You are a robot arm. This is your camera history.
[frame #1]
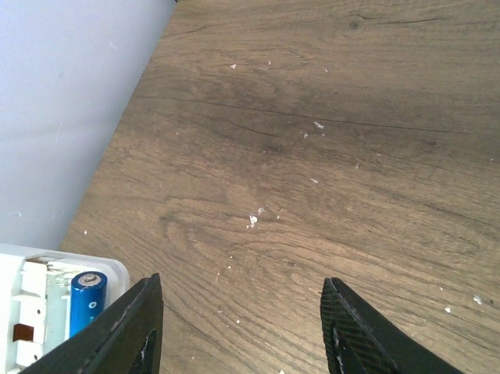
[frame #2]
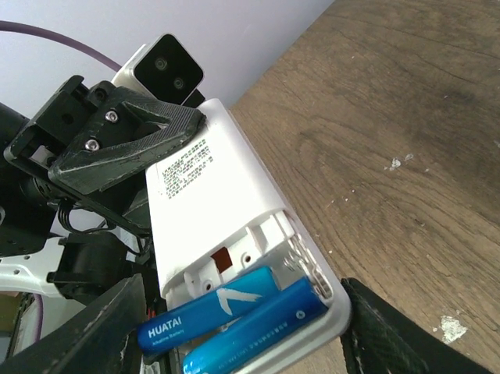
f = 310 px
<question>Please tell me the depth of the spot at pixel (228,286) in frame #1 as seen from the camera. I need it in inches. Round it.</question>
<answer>Approximately 14 inches.</answer>
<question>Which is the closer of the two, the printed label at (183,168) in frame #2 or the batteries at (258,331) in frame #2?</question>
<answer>The batteries is closer.</answer>
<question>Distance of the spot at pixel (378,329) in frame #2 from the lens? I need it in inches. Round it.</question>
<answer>It's about 3 inches away.</answer>
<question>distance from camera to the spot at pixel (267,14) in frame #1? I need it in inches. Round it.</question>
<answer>18 inches, roughly.</answer>
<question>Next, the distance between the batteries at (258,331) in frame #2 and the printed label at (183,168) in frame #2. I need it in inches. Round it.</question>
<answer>3 inches or so.</answer>
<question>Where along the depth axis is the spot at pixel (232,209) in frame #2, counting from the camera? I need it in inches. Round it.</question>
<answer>It's about 4 inches away.</answer>
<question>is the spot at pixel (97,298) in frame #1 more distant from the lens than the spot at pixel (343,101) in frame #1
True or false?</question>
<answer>False.</answer>
